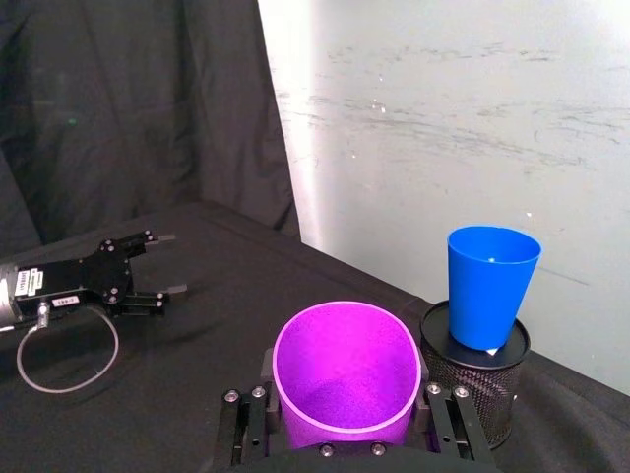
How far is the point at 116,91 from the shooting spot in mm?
736

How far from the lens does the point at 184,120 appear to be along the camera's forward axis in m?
0.834

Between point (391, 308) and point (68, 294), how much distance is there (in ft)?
1.188

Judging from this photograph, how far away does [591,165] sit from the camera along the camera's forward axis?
0.545 meters

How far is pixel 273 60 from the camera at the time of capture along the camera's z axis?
1007 millimetres

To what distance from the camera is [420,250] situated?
844 millimetres

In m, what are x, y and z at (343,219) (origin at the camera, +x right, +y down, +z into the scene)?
(0.075, -0.046, 1.011)

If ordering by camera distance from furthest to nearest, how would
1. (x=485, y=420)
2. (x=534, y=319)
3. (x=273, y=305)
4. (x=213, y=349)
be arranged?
(x=534, y=319), (x=273, y=305), (x=213, y=349), (x=485, y=420)

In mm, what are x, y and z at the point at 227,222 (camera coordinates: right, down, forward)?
(-172, -30, 773)

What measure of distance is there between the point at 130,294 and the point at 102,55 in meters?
0.544

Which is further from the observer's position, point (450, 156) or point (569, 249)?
point (450, 156)

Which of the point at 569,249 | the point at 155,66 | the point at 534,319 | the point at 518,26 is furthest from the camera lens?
the point at 155,66

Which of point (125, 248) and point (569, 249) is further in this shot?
point (569, 249)

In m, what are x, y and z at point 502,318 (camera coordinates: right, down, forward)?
(0.136, 0.059, 0.278)

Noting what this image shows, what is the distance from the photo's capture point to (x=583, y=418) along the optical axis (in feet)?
1.117

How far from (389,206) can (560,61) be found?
0.419 metres

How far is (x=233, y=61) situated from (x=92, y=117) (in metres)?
0.311

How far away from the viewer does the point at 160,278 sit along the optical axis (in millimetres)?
596

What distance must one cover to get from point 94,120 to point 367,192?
584 millimetres

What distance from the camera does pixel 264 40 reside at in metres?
0.842

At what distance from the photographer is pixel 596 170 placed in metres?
0.542

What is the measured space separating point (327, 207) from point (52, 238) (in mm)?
628
